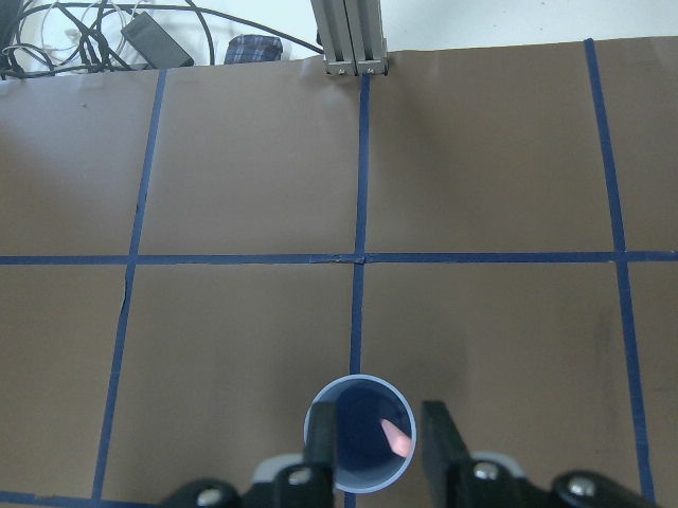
Q1. Report the depth value at the spot at pixel <448, 256>. (in inches)
A1. around 18.5in

Q2. Under 40in from the camera, the spot at pixel <433, 379>?
A2. yes

Q3. What's the camera's distance to the cup near <354, 450>? (in inches)
A3. around 16.8in

Q4. What's the distance from my viewpoint to the spot at pixel <58, 410>? (in inches)
A4. around 19.1in

